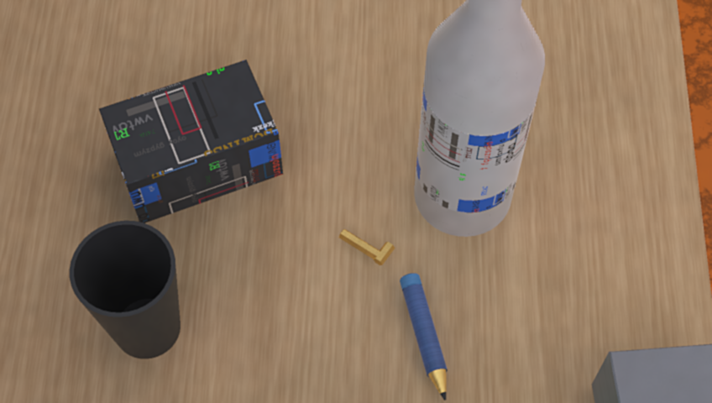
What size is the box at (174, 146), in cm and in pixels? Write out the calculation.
True span ≈ 11.6 cm
Endpoints: (119, 166), (269, 113)
Apparent span = √((269 - 119)² + (166 - 113)²) = 159 px
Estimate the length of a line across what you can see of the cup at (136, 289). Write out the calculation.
True span ≈ 6.5 cm
Endpoints: (76, 294), (176, 286)
Apparent span = √((176 - 76)² + (294 - 286)²) = 100 px
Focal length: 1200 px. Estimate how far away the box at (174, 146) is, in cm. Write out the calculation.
Distance from the camera = focal length × true span / apparent span = 1200 × 11.6 / 159 = 87.5 cm
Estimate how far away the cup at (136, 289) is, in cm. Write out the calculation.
Distance from the camera = focal length × true span / apparent span = 1200 × 6.5 / 100 = 78.0 cm
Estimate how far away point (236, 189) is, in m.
0.930
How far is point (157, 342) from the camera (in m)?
0.842
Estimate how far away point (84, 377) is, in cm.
86.2
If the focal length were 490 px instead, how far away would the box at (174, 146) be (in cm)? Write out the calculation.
Distance from the camera = focal length × true span / apparent span = 490 × 11.6 / 159 = 35.7 cm
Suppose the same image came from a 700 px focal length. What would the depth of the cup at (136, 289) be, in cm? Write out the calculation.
Distance from the camera = focal length × true span / apparent span = 700 × 6.5 / 100 = 45.5 cm
